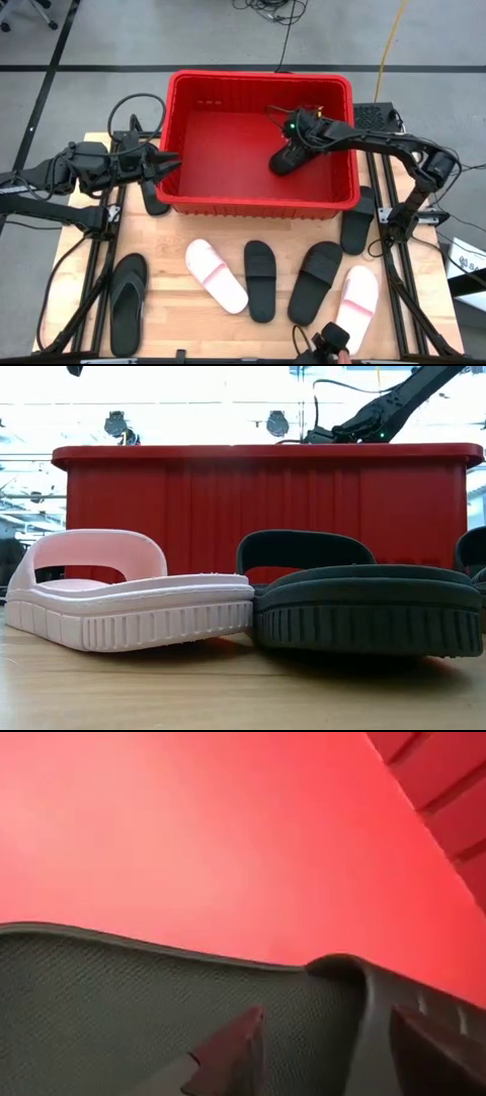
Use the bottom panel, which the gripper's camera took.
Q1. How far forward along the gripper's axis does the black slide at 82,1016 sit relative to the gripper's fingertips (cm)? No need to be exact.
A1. 3 cm

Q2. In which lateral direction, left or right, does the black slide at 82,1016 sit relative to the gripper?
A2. left

